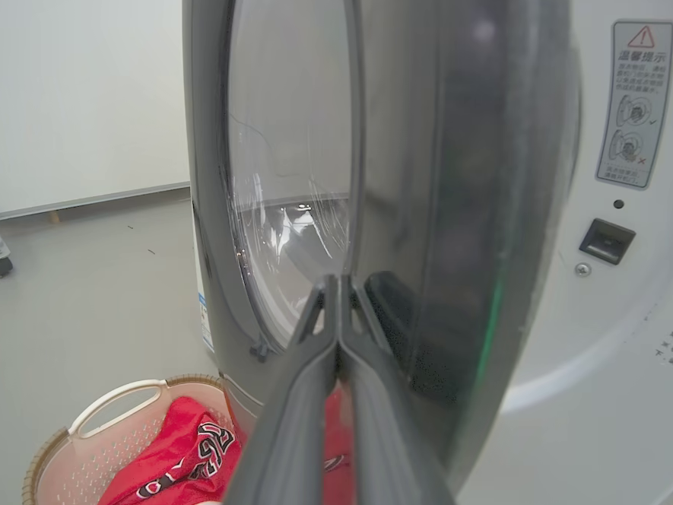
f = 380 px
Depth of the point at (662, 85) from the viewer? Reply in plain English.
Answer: 20.3 centimetres or so.
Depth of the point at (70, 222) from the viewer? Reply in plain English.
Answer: 121.0 centimetres or so.
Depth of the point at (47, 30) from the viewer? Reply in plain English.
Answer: 87.3 centimetres or so.
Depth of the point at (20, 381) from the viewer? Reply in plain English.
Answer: 62.6 centimetres or so.
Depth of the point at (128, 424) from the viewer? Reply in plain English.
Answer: 44.5 centimetres or so.
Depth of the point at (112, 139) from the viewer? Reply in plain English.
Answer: 104.8 centimetres or so.
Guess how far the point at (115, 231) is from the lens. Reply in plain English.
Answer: About 118.6 centimetres.
